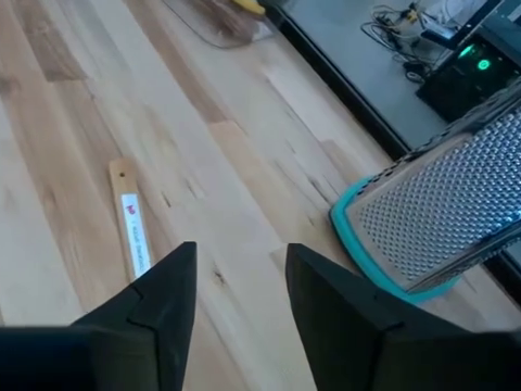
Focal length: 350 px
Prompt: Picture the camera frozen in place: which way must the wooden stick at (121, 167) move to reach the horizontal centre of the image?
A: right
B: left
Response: A

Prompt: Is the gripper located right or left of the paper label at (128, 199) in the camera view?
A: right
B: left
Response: A

